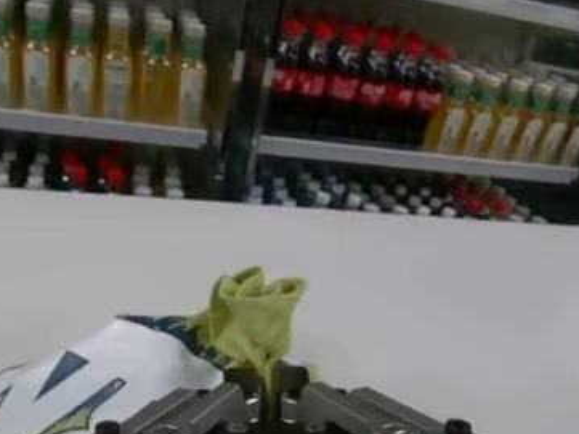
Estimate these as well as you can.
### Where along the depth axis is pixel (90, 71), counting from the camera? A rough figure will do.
Close to 98 cm.

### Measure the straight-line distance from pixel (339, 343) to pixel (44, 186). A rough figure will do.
Just about 84 cm.

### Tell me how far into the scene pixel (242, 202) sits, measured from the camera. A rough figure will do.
Around 108 cm.

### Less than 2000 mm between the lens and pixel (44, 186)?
Yes

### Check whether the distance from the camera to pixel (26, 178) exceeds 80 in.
No

